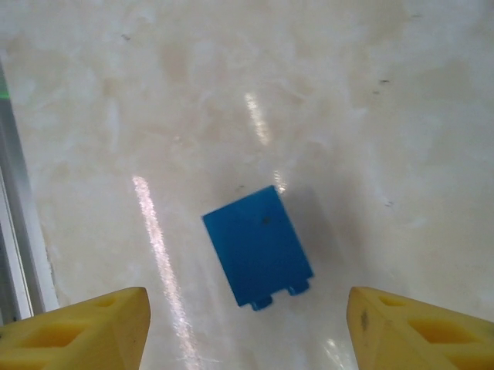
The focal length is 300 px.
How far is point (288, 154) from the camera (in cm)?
15.0
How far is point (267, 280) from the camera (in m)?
0.115
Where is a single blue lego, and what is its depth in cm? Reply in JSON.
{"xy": [257, 247], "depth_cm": 11.7}
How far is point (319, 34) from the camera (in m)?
0.153
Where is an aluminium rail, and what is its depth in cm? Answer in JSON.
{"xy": [15, 231], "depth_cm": 16.2}
